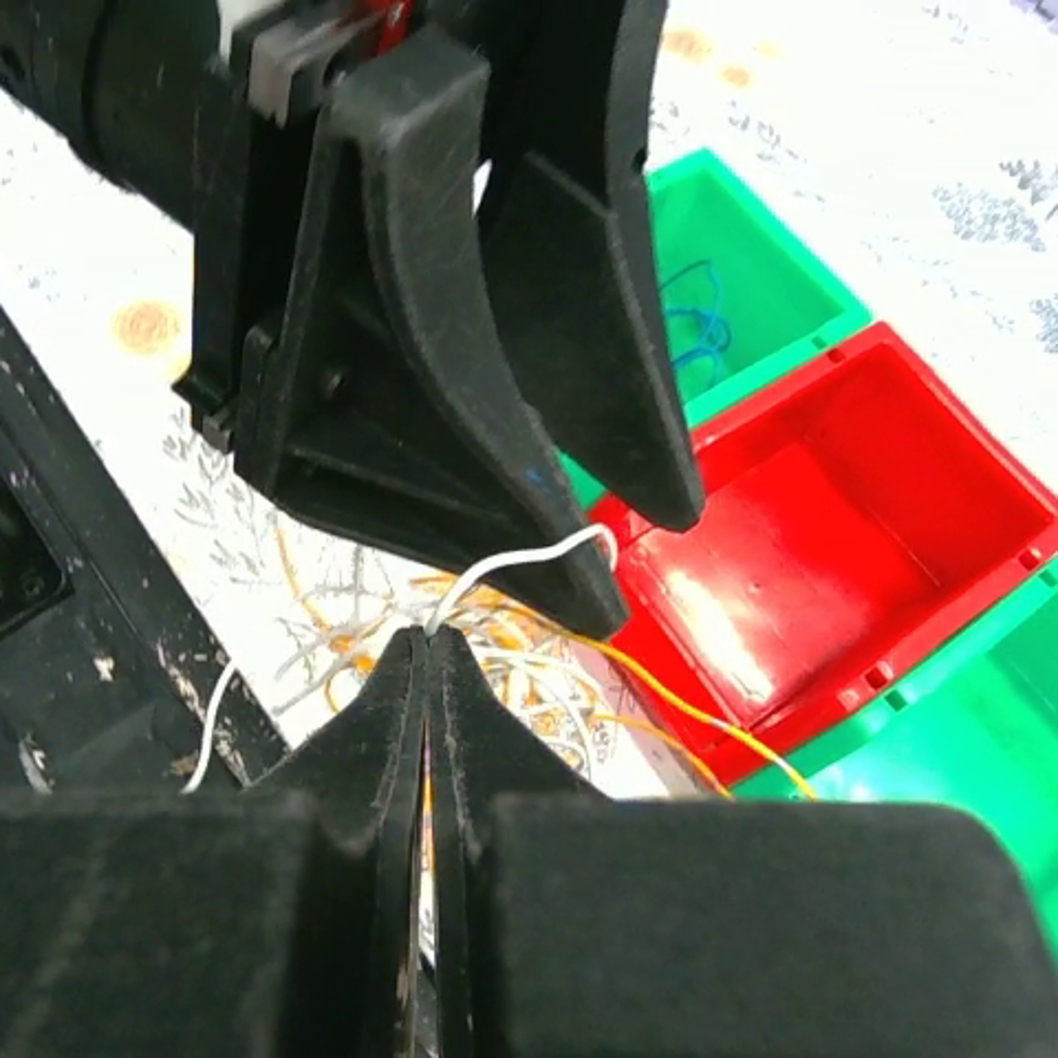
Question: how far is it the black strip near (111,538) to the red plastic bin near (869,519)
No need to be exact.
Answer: 37 cm

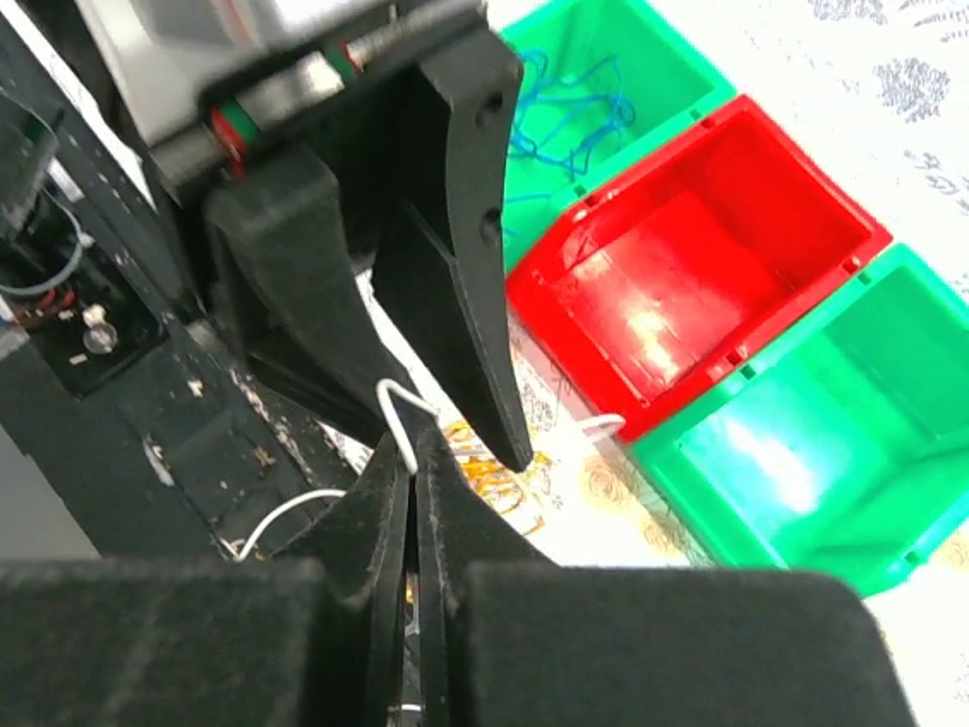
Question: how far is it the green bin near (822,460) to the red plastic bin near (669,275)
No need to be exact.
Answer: 15 cm

